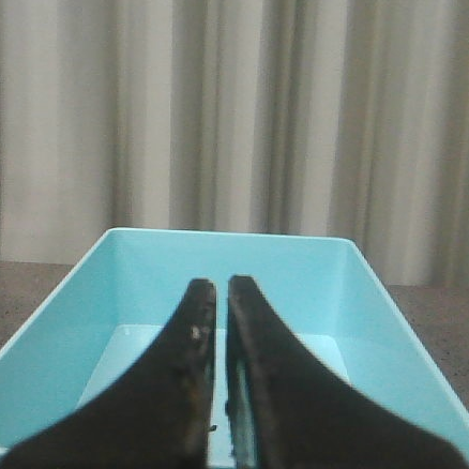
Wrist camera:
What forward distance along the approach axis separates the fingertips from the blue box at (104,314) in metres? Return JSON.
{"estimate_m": 0.315}
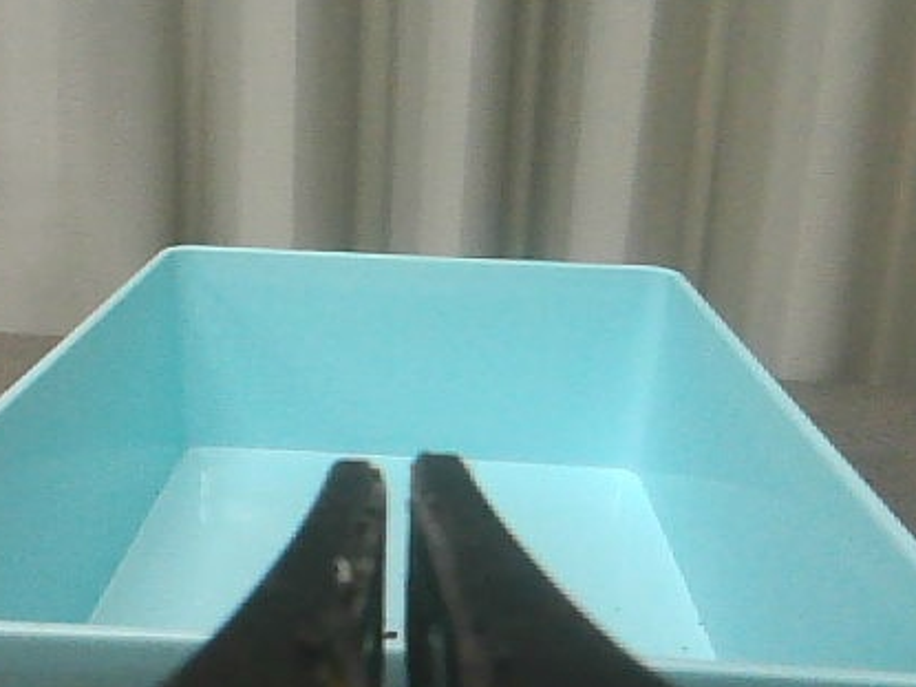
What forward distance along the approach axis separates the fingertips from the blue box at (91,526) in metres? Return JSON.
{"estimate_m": 0.236}
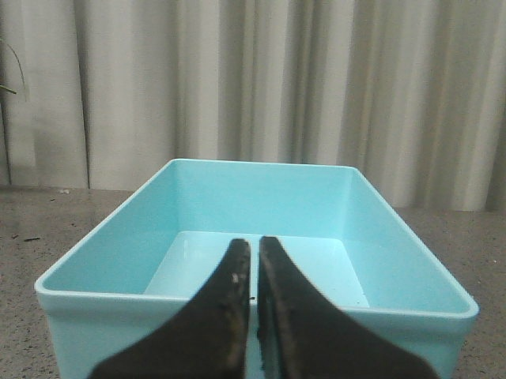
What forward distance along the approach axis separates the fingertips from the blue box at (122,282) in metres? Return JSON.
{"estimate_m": 0.179}
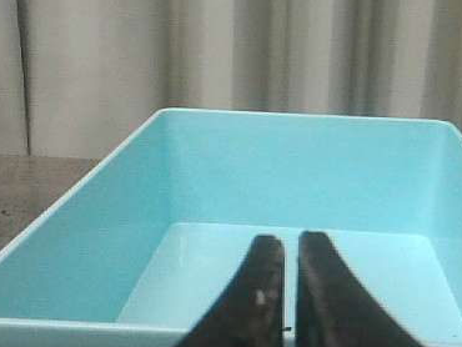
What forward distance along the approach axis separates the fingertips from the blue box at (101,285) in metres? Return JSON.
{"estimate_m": 0.206}
